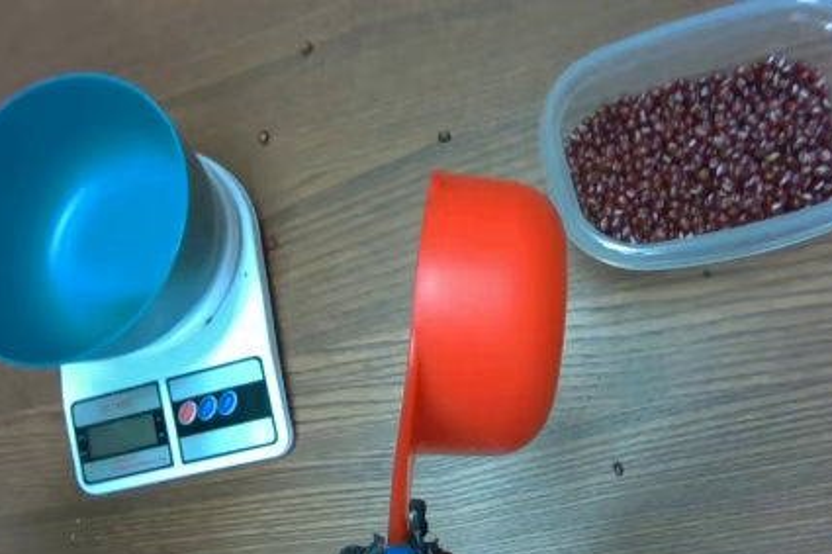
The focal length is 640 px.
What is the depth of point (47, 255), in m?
0.414
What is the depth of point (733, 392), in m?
0.346
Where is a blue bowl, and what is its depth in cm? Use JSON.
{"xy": [71, 206], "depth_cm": 41.7}
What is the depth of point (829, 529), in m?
0.325
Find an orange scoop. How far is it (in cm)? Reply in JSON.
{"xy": [488, 300], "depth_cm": 11.3}
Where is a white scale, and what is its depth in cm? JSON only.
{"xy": [175, 408], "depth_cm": 40.3}
